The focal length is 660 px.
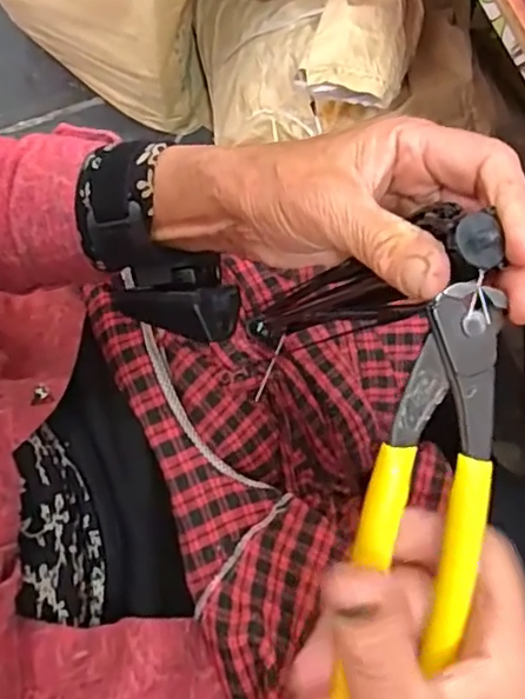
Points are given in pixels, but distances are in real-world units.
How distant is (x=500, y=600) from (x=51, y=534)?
0.801 feet

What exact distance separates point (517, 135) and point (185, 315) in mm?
842

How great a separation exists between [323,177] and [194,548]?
298mm

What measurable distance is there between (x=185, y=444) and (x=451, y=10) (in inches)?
23.83

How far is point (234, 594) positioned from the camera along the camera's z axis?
0.464 m

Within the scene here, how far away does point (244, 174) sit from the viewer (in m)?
0.274

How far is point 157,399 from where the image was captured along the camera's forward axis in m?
0.479

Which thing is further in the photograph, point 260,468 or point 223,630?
point 260,468

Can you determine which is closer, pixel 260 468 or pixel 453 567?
pixel 453 567

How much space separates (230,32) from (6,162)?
73.8 centimetres

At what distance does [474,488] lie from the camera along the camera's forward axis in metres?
0.238

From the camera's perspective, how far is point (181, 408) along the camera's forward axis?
484mm

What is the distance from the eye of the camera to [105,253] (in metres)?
0.334

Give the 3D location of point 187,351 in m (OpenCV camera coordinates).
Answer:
(-0.053, -0.002, 0.498)

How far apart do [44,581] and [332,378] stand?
242 mm

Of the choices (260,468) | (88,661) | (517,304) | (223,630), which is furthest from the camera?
(260,468)

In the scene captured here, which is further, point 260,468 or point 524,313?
point 260,468

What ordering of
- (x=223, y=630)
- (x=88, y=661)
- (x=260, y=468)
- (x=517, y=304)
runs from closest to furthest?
(x=517, y=304) < (x=88, y=661) < (x=223, y=630) < (x=260, y=468)

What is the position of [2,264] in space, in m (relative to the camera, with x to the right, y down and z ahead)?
(-0.134, -0.047, 0.351)

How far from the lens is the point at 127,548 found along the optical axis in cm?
46.2

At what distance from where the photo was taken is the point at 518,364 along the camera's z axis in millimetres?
1062

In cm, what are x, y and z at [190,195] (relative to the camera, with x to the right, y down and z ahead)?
(-3.3, -7.1, 29.5)

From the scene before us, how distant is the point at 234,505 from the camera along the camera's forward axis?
48.5cm
